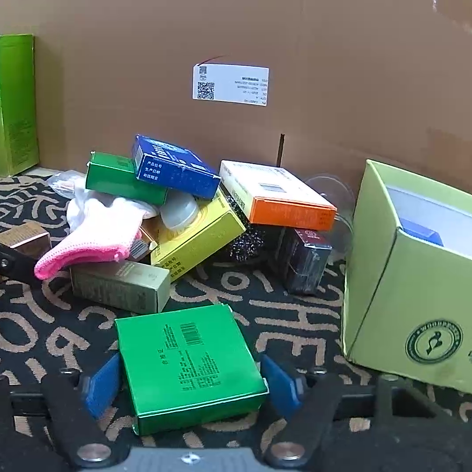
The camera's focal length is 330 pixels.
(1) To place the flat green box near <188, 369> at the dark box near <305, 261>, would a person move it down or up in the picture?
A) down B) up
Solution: B
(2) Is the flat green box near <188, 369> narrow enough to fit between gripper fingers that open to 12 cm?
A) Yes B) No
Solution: A
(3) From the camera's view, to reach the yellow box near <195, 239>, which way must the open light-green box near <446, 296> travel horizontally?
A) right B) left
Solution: B
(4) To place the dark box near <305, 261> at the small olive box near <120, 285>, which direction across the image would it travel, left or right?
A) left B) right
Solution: A
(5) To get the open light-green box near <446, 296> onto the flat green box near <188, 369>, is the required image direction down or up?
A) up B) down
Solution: B
